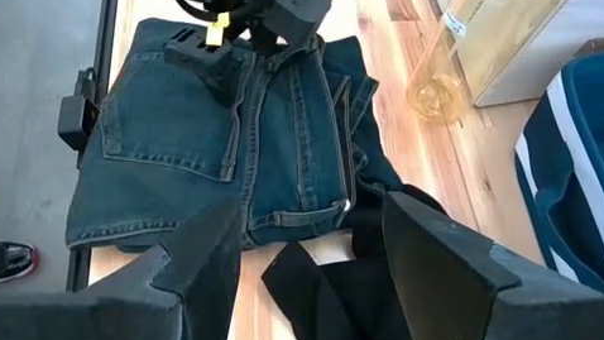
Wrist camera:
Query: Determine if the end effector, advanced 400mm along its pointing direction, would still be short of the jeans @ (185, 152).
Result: no
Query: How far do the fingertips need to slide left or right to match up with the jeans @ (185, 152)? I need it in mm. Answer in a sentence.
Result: The left/right displacement of the jeans @ (185, 152) relative to the tool tip is 95mm to the left.
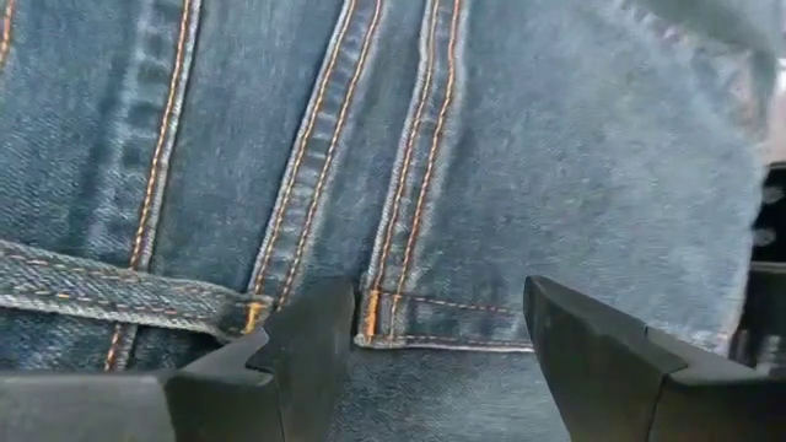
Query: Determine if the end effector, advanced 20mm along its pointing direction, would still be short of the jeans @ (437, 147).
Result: yes
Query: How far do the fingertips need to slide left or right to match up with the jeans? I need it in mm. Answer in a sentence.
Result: The left/right displacement of the jeans relative to the tool tip is 4mm to the right.
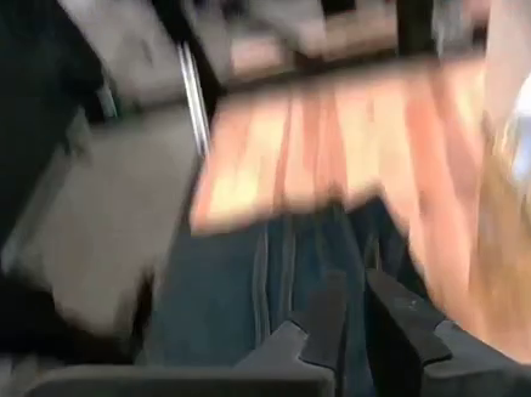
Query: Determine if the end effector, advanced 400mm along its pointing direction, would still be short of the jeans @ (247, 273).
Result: no
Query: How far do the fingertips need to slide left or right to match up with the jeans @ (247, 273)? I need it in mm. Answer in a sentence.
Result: The left/right displacement of the jeans @ (247, 273) relative to the tool tip is 83mm to the left.
